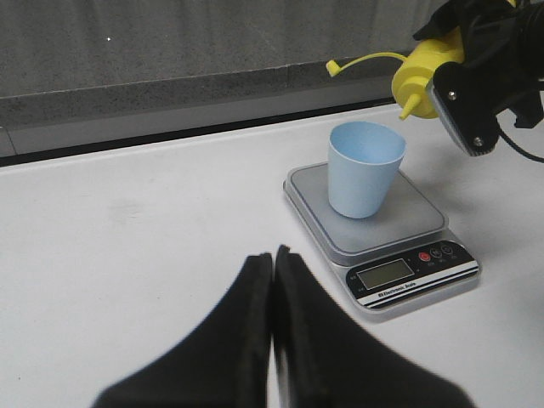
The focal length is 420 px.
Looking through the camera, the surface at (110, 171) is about 547 millimeters away.
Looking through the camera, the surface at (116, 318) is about 384 millimeters away.
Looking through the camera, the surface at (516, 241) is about 480 millimeters away.
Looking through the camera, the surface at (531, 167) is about 592 millimeters away.
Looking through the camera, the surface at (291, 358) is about 80 millimeters away.
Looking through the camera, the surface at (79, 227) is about 469 millimeters away.
